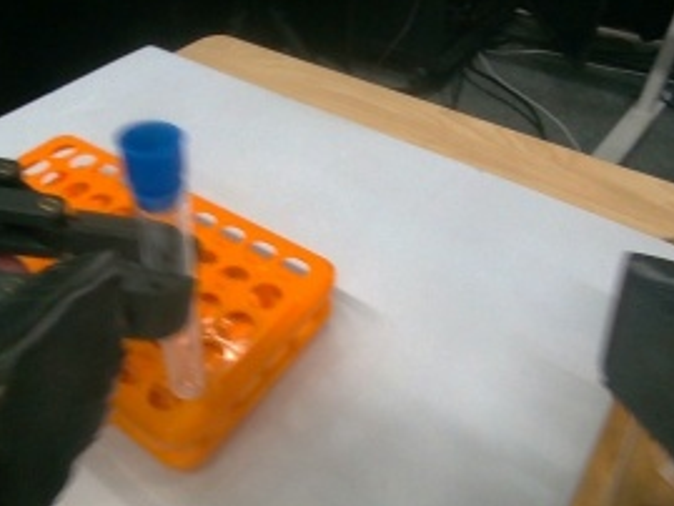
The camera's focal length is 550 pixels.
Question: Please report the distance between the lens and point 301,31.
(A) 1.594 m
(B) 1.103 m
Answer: A

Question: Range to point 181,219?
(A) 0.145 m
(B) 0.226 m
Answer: A

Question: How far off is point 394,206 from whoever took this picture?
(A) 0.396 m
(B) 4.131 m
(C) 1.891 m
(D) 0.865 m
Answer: A

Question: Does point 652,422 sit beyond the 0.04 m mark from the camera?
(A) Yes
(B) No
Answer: A

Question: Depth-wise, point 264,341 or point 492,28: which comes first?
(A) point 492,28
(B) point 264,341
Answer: B

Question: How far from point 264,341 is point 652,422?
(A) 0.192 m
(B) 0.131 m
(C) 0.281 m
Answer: A

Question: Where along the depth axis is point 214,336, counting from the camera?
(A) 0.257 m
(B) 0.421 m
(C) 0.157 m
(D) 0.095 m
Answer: A

